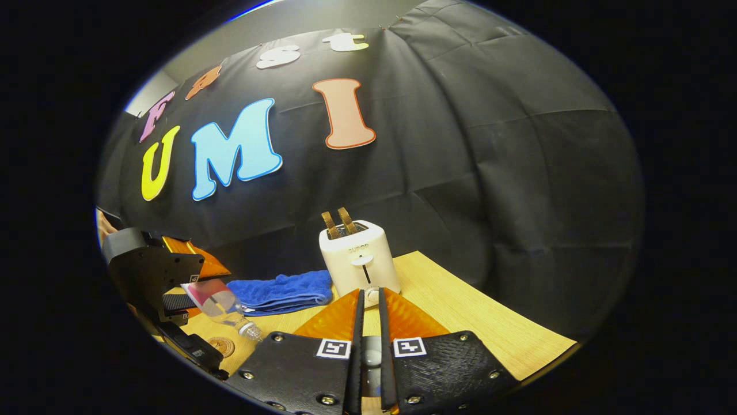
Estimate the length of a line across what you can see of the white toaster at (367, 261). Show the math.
True size ≈ 11.5 cm
Edge pixels: (329, 273), (391, 254)
Apparent size = √((391 − 329)² + (273 − 254)²) = 65 px
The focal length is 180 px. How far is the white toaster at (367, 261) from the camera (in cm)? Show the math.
Depth = focal length × true size ÷ apparent size = 180 × 11.5 ÷ 65 = 31.8 cm
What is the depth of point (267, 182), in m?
0.45
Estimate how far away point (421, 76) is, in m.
0.47
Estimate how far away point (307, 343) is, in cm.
6.2
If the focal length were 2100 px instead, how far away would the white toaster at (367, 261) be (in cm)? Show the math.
Depth = focal length × true size ÷ apparent size = 2100 × 11.5 ÷ 65 = 371.5 cm
